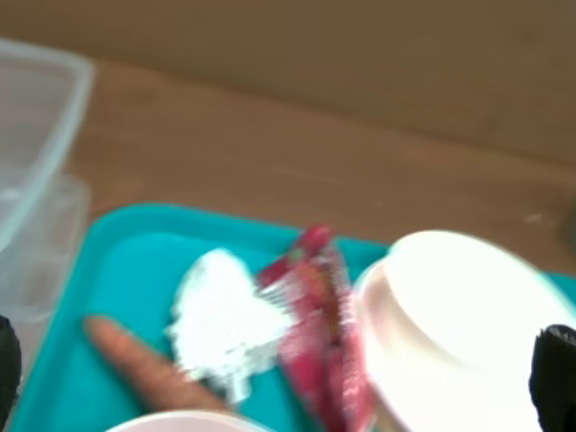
In the camera picture, the vertical way to aim at the red shiny snack wrapper seen at (321, 360) is down.
Lining the jaws up with the white bowl seen at (189, 426) requires a translation of 0.034 metres left and 0.116 metres down.
To center on the carrot seen at (168, 393), the arm must translate left.
With the gripper as reference, the red shiny snack wrapper seen at (321, 360) sits to the right.
Measured against the claw, the teal tray seen at (146, 242) lies left.
